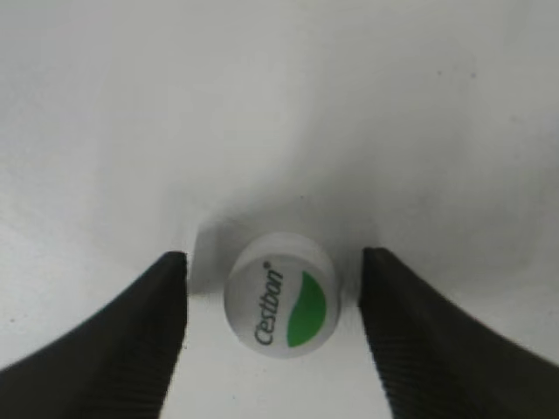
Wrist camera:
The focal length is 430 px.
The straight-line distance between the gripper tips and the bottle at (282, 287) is 1.1 cm.
